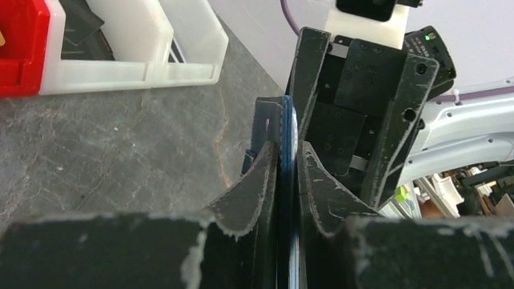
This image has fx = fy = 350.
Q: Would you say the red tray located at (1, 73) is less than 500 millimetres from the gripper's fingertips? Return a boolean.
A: true
